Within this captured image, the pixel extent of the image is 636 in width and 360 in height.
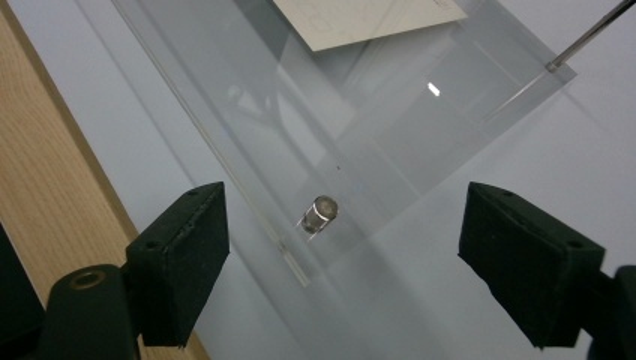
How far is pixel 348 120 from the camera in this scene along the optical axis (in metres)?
0.157

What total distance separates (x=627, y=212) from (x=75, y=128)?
27.9 cm

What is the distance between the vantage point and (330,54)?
0.569ft

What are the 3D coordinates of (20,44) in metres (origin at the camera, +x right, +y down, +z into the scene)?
(-0.134, -0.062, 0.146)

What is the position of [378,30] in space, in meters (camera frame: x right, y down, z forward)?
(0.037, -0.089, 0.192)

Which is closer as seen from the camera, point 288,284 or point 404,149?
point 288,284

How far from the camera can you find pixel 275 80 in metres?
0.161

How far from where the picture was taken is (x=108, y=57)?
0.482 ft

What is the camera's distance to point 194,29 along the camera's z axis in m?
0.161

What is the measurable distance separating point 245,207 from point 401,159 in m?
0.075

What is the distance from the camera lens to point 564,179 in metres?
0.176

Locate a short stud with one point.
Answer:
(320, 215)

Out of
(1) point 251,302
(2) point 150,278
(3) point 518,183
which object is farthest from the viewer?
(3) point 518,183

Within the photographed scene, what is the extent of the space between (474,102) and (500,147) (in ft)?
0.098

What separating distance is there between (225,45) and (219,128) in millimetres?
46

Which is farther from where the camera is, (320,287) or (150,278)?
(320,287)

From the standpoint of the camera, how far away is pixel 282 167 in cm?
14.5

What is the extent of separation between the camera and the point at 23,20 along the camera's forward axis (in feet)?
0.464
